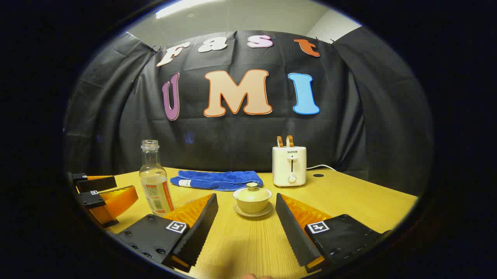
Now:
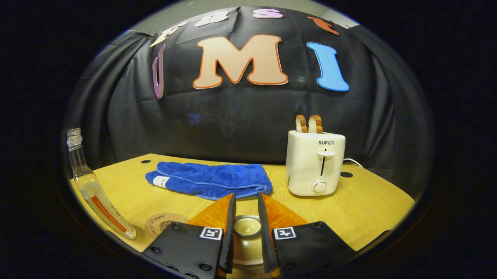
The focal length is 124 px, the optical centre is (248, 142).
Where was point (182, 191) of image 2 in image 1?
[204, 187]
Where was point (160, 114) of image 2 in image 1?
[173, 133]
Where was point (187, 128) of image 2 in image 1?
[197, 145]
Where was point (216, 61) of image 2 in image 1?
[221, 94]
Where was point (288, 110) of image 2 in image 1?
[272, 132]
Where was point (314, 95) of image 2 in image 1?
[290, 120]
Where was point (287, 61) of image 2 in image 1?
[272, 93]
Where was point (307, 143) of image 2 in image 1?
[281, 153]
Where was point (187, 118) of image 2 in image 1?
[197, 137]
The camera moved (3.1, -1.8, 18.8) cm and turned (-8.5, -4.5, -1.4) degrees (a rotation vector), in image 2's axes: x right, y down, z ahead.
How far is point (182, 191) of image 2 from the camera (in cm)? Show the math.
Same point in image 1: (204, 187)
Lens distortion: too large to triangulate
Depth ≈ 25.6 cm
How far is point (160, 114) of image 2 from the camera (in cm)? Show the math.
Same point in image 1: (173, 133)
Lens distortion: too large to triangulate
Depth ≈ 48.2 cm
